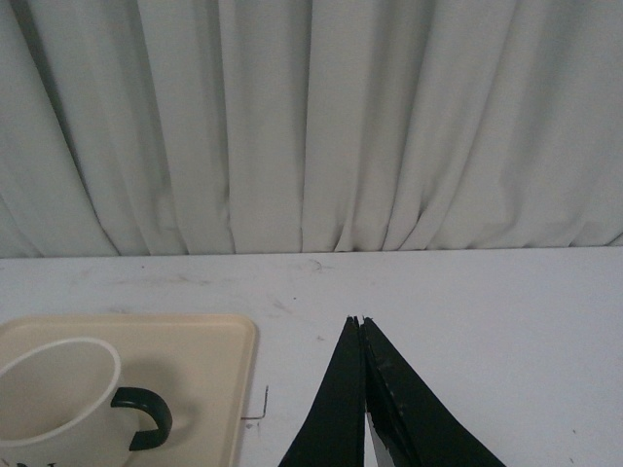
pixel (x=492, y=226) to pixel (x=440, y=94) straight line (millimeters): 238
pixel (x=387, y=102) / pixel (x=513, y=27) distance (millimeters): 151
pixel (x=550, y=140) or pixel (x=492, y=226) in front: pixel (x=550, y=140)
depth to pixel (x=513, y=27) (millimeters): 416
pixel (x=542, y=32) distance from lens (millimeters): 430
